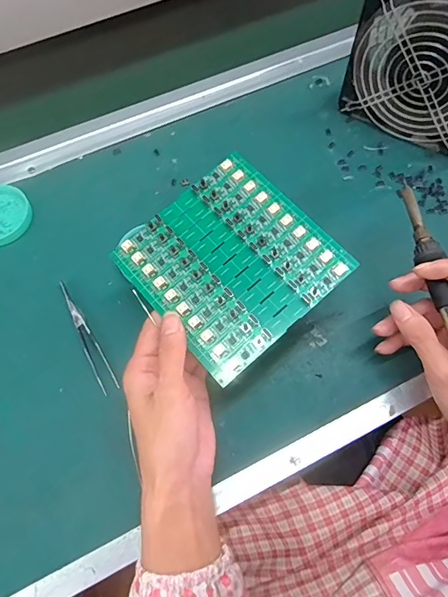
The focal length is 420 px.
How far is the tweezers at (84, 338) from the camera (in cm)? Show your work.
Opposite edges: (63, 283), (116, 387)
Physical size across the view ≈ 10.5 cm
Size in the image = √((116 - 63)² + (387 - 283)²) = 117 px
Depth = focal length × physical size / size in the image = 420 × 10.5 / 117 = 37.7 cm
